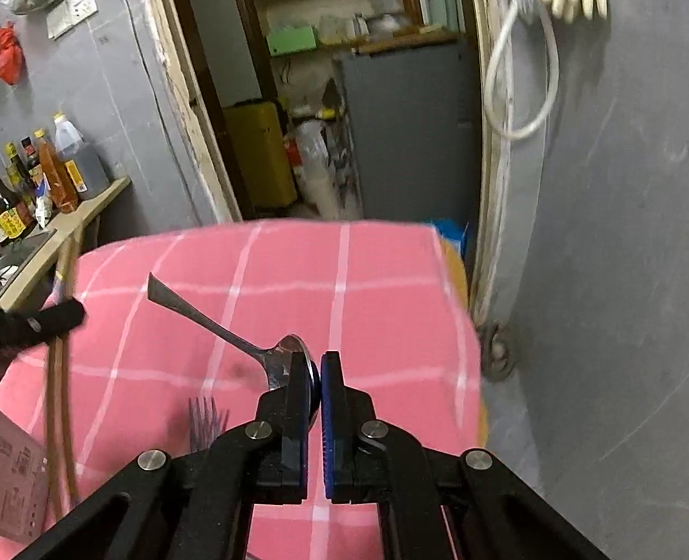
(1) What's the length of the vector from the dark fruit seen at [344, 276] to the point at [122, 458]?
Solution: I'd need a view that shows the dark fruit, and this one doesn't.
(2) How far does the camera sit from the point at [561, 190]?
Solution: 63 cm or so.
(3) Where in the image can you see the metal spoon?
Solution: [215, 325]
(4) What depth does the camera see the fork at?
Solution: Close to 23 cm.
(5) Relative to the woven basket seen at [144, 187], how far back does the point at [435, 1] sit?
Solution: There isn't a woven basket in this view.
